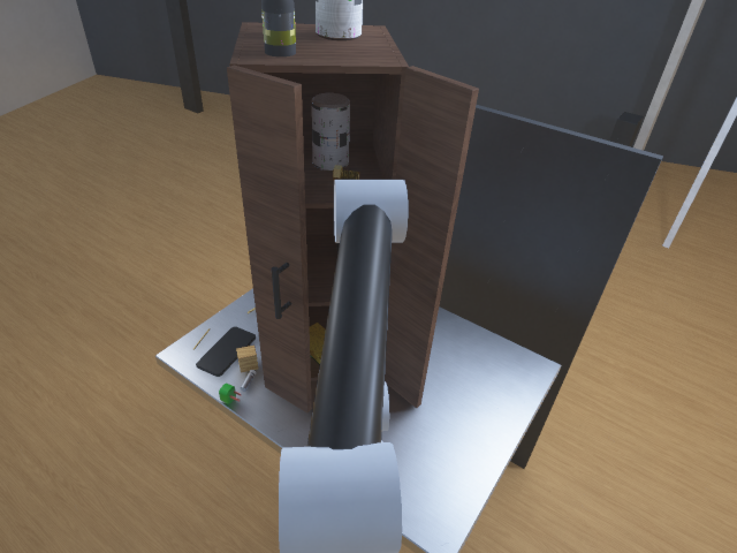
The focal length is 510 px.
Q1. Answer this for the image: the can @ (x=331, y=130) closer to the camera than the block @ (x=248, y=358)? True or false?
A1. true

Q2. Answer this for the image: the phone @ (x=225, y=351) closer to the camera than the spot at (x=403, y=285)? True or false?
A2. false

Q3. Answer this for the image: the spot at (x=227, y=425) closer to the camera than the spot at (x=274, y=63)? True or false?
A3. false

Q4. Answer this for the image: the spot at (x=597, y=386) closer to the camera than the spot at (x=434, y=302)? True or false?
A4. false

